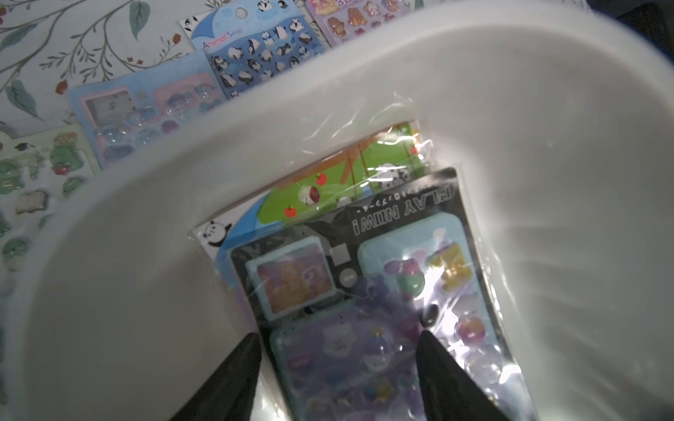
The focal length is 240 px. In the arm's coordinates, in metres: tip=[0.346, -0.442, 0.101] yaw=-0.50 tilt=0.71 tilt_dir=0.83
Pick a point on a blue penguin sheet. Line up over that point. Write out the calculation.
Blue penguin sheet: pixel (256, 38)
Where the gripper would land: (315, 310)
Gap right in the image ~ -0.052 m
Gap up in the image ~ 0.204 m
Image right, in the arm's axes = (cos(yaw), sin(yaw)) = (cos(-0.50), sin(-0.50)) = (0.878, -0.479)
Image up, in the arm's axes = (-sin(yaw), cos(yaw)) = (0.479, 0.878)
Move = gap right * image right + gap up * image up = -0.052 * (0.878, -0.479) + 0.204 * (0.479, 0.878) = (0.052, 0.204) m
New position = tip + move = (0.346, -0.442) + (0.052, 0.204) = (0.398, -0.238) m
Distance to move = sqrt(0.052**2 + 0.204**2) = 0.211 m
Already lined up (within 0.02 m)? 0.211 >= 0.02, so no
